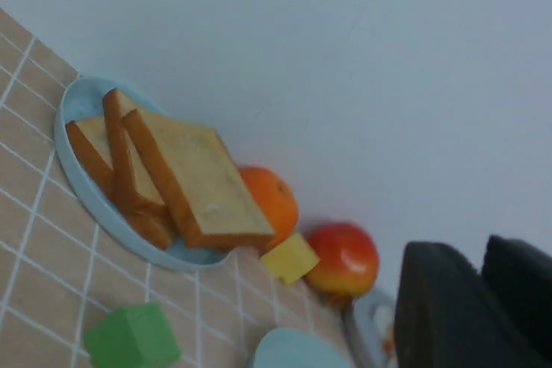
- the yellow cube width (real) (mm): 45
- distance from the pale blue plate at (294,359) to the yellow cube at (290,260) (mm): 98
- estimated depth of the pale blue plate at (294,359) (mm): 531
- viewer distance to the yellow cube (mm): 608
